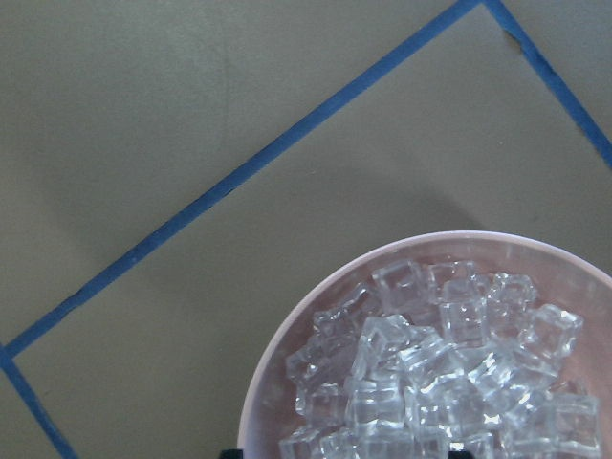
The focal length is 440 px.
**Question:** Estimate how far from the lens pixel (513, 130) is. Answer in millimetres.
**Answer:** 288 millimetres

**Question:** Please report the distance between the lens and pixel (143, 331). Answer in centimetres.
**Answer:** 29.9 centimetres

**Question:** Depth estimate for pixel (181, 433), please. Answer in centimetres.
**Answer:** 29.7 centimetres

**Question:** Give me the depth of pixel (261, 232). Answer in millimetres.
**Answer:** 295 millimetres

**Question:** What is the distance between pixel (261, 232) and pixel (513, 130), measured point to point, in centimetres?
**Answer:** 17.8 centimetres

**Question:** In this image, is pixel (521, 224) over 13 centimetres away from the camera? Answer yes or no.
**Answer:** Yes

